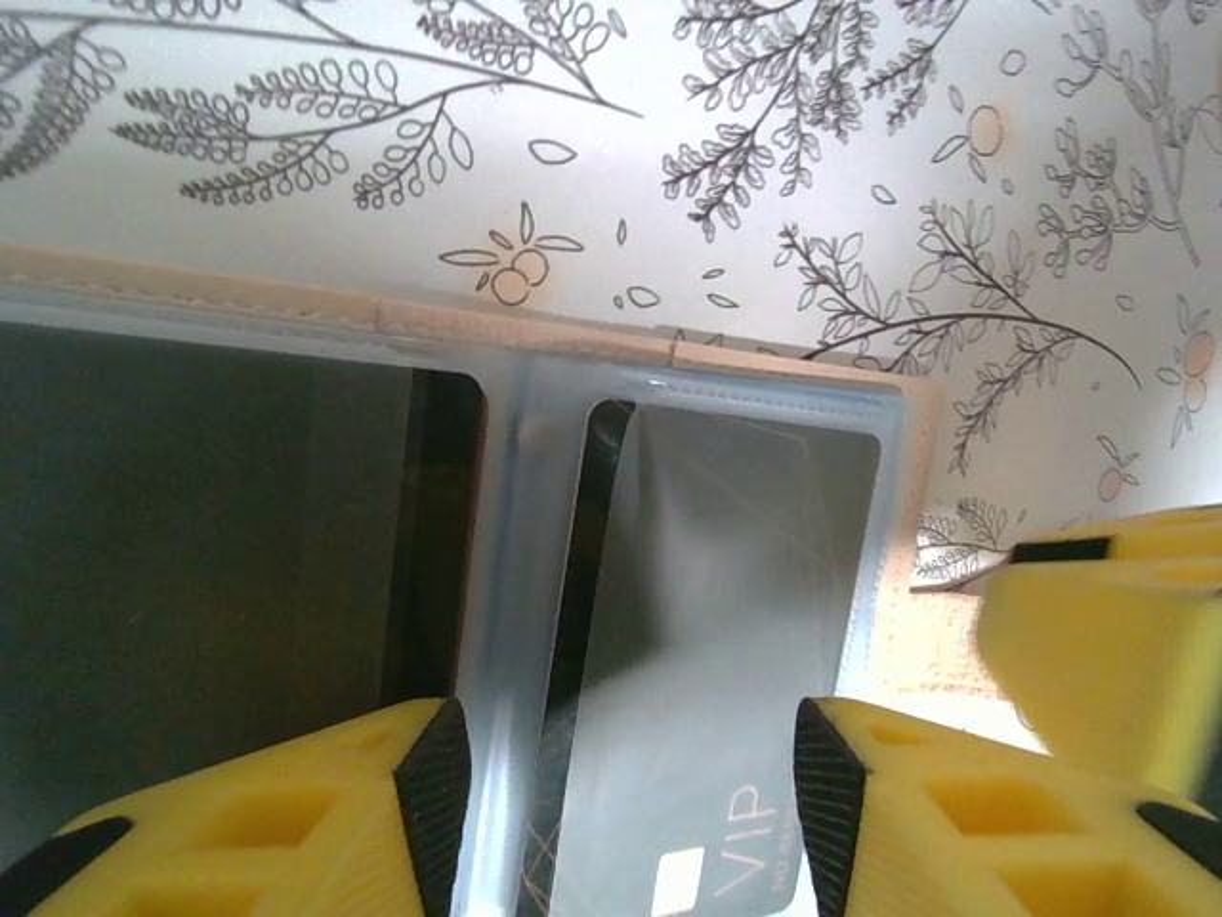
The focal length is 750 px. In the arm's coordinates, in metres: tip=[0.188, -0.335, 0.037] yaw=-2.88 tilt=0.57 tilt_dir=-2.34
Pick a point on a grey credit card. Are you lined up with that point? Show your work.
Grey credit card: pixel (745, 633)
Spot straight below the gripper: (585, 689)
Offset right in the image ≈ 0.027 m
Offset up in the image ≈ 0.002 m
Image right, in the arm's axes = (cos(yaw), sin(yaw)) = (cos(-2.88), sin(-2.88)) = (-0.966, -0.259)
Image up, in the arm's axes = (-sin(yaw), cos(yaw)) = (0.259, -0.966)
Move = offset right × image right + offset up × image up = 0.027 × (-0.966, -0.259) + 0.002 × (0.259, -0.966) = (-0.026, -0.009) m
Goal = tip + move = (0.188, -0.335) + (-0.026, -0.009) = (0.162, -0.344) m
Distance to move = √((-0.026)² + (-0.009)²) = 0.028 m
Lined up (within 0.02 m)? 0.028 ≥ 0.02, so no
